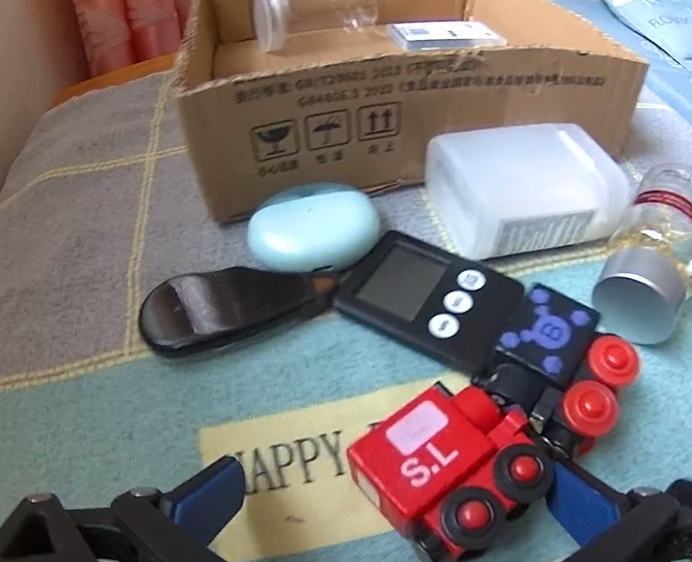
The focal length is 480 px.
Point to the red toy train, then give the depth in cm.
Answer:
(452, 470), 12.7 cm

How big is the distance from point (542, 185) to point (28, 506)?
0.216m

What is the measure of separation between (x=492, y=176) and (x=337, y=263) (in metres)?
0.077

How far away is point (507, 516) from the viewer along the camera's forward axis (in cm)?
12.4

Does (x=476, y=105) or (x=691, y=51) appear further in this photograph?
(x=691, y=51)

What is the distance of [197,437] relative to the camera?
0.551 ft

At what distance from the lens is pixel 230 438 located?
0.549 ft

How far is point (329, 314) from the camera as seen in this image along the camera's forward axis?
7.97 inches

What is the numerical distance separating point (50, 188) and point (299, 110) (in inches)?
7.50

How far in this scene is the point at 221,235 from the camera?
0.780 ft

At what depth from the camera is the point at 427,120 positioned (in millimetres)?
223

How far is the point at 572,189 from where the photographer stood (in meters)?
0.198

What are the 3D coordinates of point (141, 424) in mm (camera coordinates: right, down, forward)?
(-82, 54, 172)

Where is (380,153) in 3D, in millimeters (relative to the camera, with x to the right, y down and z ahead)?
(16, -63, 232)

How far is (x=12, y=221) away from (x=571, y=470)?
1.085 ft

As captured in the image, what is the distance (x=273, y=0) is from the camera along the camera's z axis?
31.9 cm

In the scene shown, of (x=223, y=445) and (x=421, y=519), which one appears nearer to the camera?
(x=421, y=519)

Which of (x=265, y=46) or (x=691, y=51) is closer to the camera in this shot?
(x=265, y=46)
